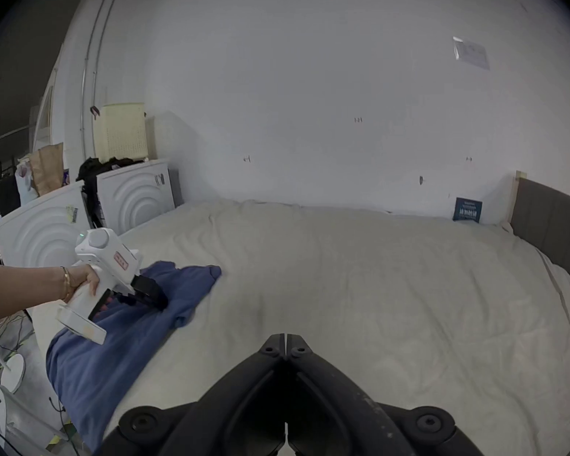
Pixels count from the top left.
Prompt: whats closer to the camera point (201, 206) or point (346, 243)
Response: Point (346, 243).

Prompt: How far from the camera would you say point (268, 134) is?
Response: 43.7 in.

Prompt: How do point (471, 249) and point (200, 334) compare, which is closer to the camera?
Response: Point (200, 334).

